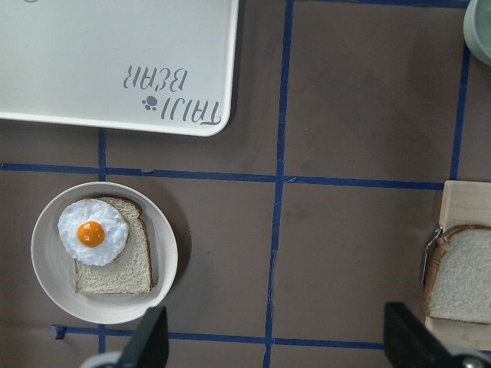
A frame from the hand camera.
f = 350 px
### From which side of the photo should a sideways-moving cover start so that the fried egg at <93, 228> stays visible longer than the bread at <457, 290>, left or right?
right

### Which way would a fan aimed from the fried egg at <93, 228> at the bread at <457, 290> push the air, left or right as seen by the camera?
right

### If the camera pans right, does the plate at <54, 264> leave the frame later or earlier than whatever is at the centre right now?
earlier

